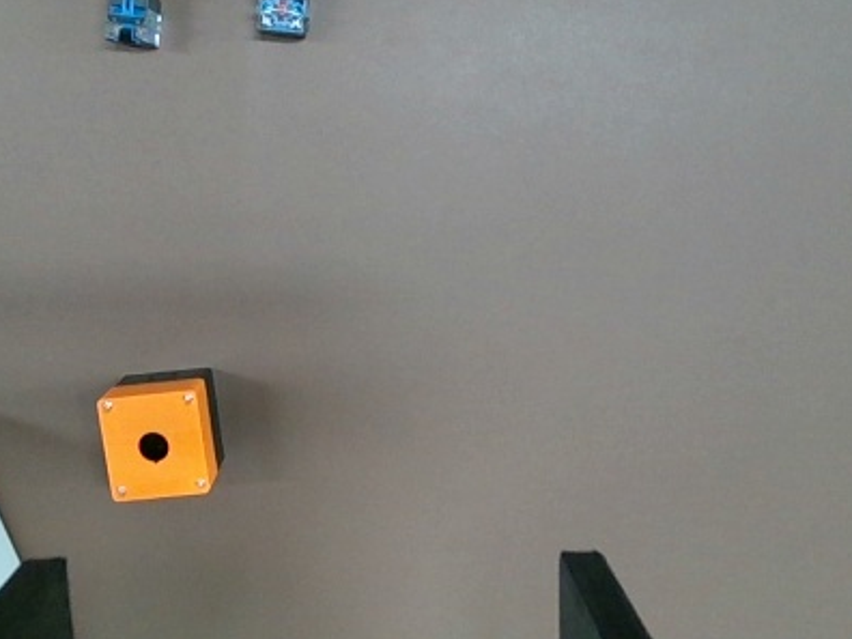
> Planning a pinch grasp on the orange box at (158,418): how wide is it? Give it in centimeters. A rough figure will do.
8 centimeters or so.
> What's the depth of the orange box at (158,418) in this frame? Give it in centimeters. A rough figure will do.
It's 59 centimeters away.
